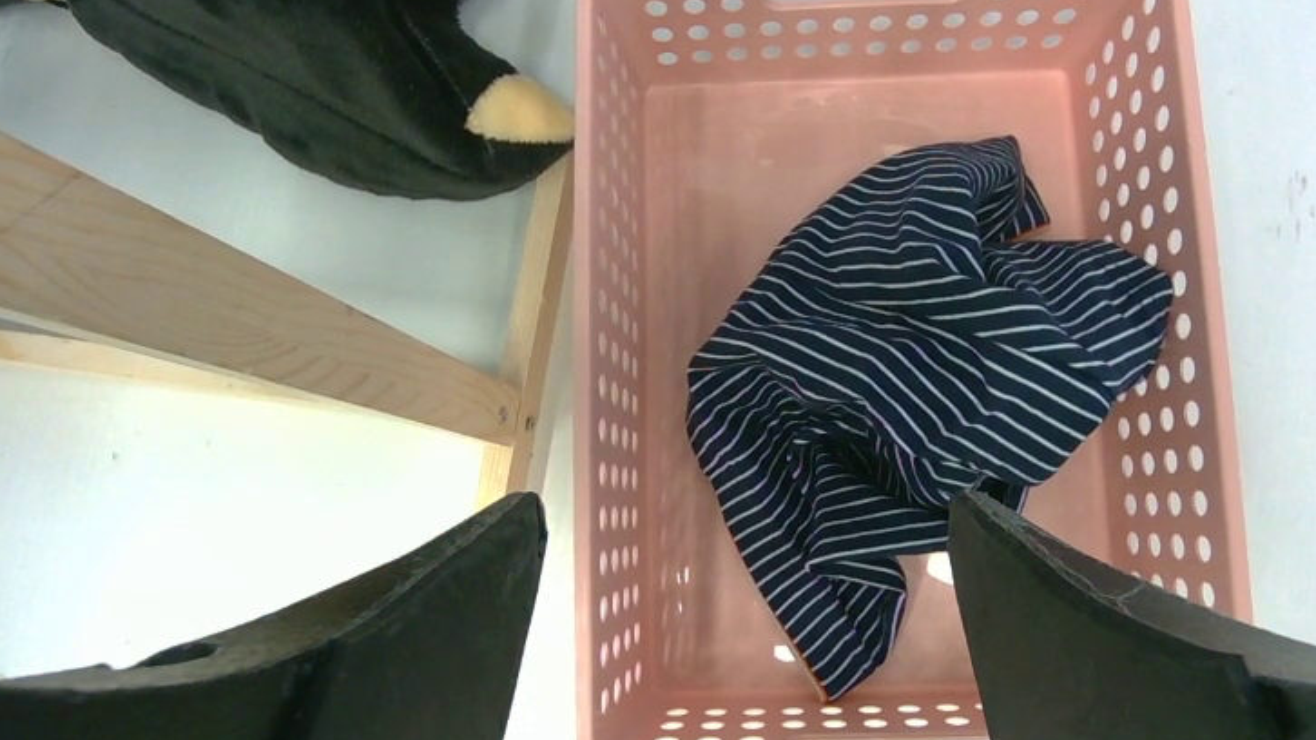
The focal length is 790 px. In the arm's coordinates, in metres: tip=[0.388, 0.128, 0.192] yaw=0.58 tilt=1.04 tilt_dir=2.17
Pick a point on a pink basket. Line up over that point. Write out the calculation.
Pink basket: pixel (751, 93)
Where the gripper would land: (757, 524)
Error right in the picture: about -0.002 m
Error up in the picture: about 0.190 m
Picture right, in the arm's axes = (cos(yaw), sin(yaw)) = (cos(0.58), sin(0.58)) = (0.836, 0.548)
Picture up, in the arm's axes = (-sin(yaw), cos(yaw)) = (-0.548, 0.836)
Move = error right * picture right + error up * picture up = -0.002 * (0.836, 0.548) + 0.190 * (-0.548, 0.836) = (-0.106, 0.158) m
New position = tip + move = (0.388, 0.128) + (-0.106, 0.158) = (0.282, 0.286) m
Length of the move = sqrt((-0.106)^2 + 0.158^2) = 0.190 m
Already lined up (within 0.02 m)? 0.190 >= 0.02, so no
